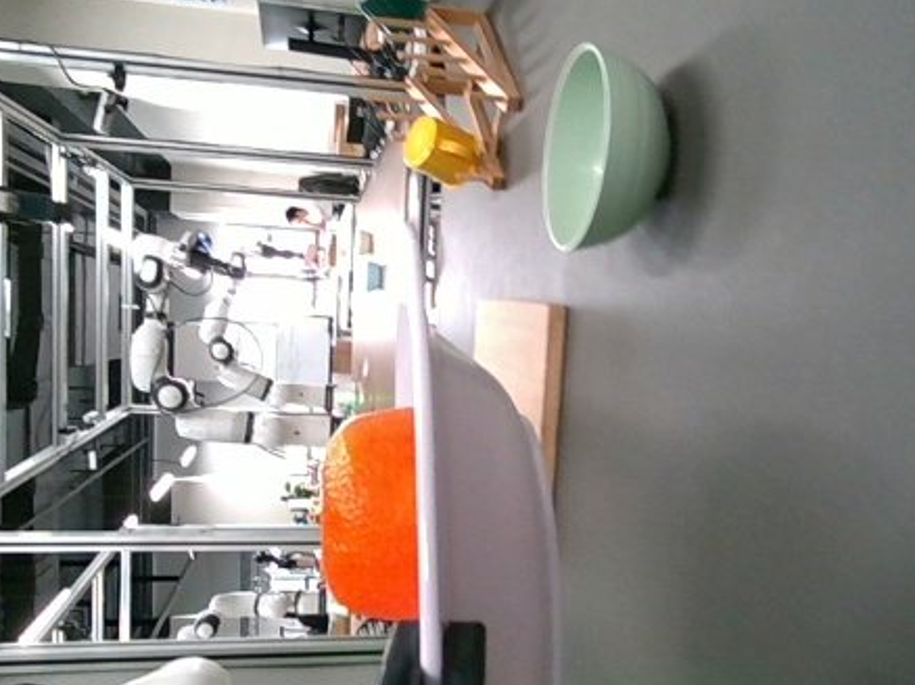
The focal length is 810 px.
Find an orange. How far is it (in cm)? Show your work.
Location: (370, 537)
Endpoints: (369, 414), (369, 615)
Span in pixels = 615 - 414 = 201 px
Real span ~ 5.5 cm
Depth = focal length * real span / span in pixels = 810 * 5.5 / 201 = 22.2 cm
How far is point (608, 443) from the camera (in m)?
0.612
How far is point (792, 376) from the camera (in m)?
0.381
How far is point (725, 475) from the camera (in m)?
0.437
